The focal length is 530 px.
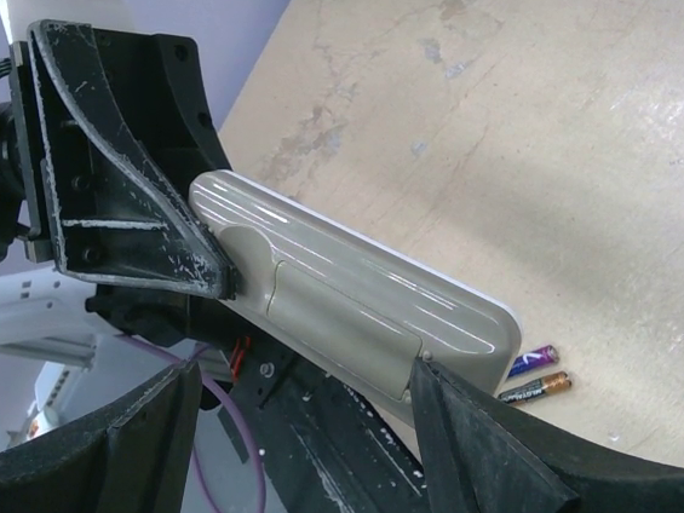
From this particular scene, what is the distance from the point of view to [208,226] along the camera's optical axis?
0.618 feet

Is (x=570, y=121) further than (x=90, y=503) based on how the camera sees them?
Yes

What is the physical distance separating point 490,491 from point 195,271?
129 mm

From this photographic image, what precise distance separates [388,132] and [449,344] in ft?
1.139

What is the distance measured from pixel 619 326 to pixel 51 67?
11.81 inches

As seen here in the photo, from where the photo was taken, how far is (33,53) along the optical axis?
18.9cm

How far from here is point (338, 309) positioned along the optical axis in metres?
0.164

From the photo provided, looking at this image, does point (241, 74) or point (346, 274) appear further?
point (241, 74)

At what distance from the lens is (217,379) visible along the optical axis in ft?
1.629

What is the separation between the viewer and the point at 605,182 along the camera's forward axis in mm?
324

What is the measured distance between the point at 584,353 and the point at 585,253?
0.196ft

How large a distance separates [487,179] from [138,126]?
0.813ft

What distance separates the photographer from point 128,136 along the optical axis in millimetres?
195

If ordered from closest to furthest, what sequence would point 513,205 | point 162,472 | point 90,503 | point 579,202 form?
point 90,503
point 162,472
point 579,202
point 513,205

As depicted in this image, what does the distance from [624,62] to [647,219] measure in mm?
107

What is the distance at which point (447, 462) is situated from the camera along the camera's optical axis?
10.9cm

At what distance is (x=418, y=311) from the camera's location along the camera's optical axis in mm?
153

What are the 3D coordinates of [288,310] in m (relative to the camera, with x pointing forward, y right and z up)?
(0.175, -0.018, -0.018)

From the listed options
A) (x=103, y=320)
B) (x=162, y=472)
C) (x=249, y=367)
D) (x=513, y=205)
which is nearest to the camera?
(x=162, y=472)

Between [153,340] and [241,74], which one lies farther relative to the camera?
[241,74]

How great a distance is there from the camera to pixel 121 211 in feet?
0.659

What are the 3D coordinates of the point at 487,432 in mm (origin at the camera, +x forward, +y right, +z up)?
(89, 24, -29)

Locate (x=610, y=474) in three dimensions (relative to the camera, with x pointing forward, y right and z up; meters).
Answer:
(0.062, 0.031, -0.025)
